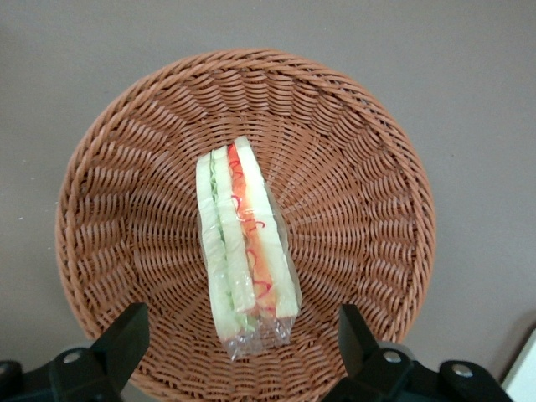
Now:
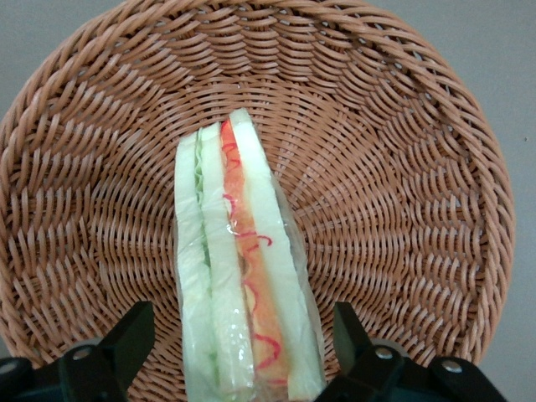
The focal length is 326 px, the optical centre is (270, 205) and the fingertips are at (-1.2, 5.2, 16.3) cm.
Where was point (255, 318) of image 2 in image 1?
[255, 271]
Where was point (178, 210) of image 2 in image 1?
[201, 206]
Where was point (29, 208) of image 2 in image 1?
[90, 208]
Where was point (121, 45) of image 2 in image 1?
[160, 94]
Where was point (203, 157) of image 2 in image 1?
[216, 170]
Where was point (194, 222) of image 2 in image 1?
[212, 214]
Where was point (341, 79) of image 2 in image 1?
[313, 114]
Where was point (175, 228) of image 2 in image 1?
[194, 222]
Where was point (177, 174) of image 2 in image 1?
[197, 182]
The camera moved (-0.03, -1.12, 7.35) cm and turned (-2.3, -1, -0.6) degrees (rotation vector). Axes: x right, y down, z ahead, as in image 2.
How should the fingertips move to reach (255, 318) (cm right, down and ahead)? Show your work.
Match in image 1: (255, 271)
Lens distortion: small
Without the rotation = (255, 271) rotated by (2.3, 1, 0.6) degrees = (260, 257)
Shift in y = 257 - 318 = -61 px
Pixels from centre = 257 - 205 = 52 px
Depth = (focal length * move down - pixels from centre * move ahead) / shift = (326 * (-1.12) - 52 * 7.35) / (-61) = (-365.12 - 382.2) / (-61) = -747.32 / (-61) = 12.3 cm
Right of the camera = (x - centre x) * depth / focal length = (255 - 270) * 12.3 / 326 = -0.6 cm
Down from the camera = (y - centre y) * depth / focal length = (318 - 205) * 12.3 / 326 = 4.3 cm
Offset = (right, down, depth) - fingertips = (-0.6, 4.3, 12.3) - (-1.2, 5.2, 16.3) = (0.6, -0.9, -4.0) cm
Between the fingers? maybe
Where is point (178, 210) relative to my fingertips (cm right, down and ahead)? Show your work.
Match in image 1: (201, 206)
Lens distortion: small
Without the rotation = (201, 206) rotated by (2.3, 1, 0.6) degrees = (207, 192)
Shift in x = 207 - 178 = 29 px
Pixels from centre = 207 - 270 = -63 px
Depth = (focal length * move right - pixels from centre * move ahead) / shift = (326 * (-0.03) - (-63) * 7.35) / 29 = (-9.78 - (-463.05)) / 29 = 453.27 / 29 = 15.6 cm
Right of the camera = (x - centre x) * depth / focal length = (178 - 270) * 15.6 / 326 = -4.4 cm
Down from the camera = (y - centre y) * depth / focal length = (210 - 205) * 15.6 / 326 = 0.2 cm
Offset = (right, down, depth) - fingertips = (-4.4, 0.2, 15.6) - (-1.2, 5.2, 16.3) = (-3.2, -5.0, -0.7) cm
Between the fingers? no
